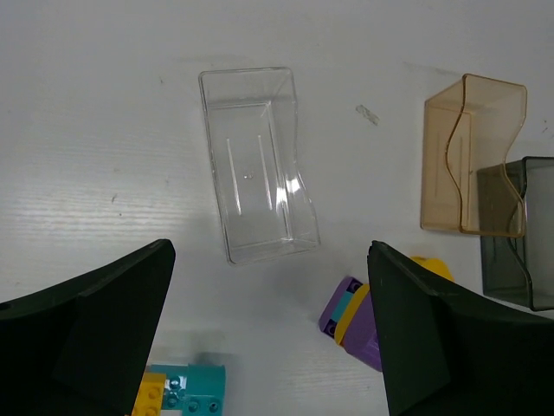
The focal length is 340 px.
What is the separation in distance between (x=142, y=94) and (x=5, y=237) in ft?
0.566

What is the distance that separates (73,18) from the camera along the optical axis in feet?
1.018

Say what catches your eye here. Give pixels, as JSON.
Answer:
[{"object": "clear bin", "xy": [258, 164]}]

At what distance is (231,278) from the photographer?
0.333 m

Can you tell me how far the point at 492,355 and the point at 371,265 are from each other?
79 millimetres

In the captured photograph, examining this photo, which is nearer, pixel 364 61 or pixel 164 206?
pixel 164 206

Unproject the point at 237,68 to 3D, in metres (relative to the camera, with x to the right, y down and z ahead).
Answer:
(-0.040, -0.146, 0.346)

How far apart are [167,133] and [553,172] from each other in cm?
43.8

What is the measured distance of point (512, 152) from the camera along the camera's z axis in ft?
1.396

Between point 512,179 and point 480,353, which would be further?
point 512,179

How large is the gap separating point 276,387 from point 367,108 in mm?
311

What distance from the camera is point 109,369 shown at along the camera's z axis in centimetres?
9.6

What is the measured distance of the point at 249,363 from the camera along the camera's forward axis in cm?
33.3

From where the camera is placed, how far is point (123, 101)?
0.318m

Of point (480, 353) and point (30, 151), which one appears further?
point (30, 151)

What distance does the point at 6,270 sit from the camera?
11.34 inches

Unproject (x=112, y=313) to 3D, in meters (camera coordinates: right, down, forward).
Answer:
(-0.048, 0.030, 0.098)

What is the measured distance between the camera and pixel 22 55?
299mm
